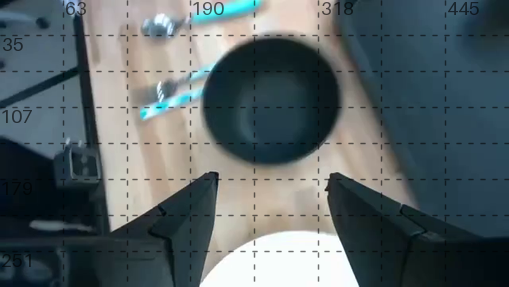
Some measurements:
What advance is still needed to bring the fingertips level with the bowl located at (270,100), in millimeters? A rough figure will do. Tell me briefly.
231 millimetres more.
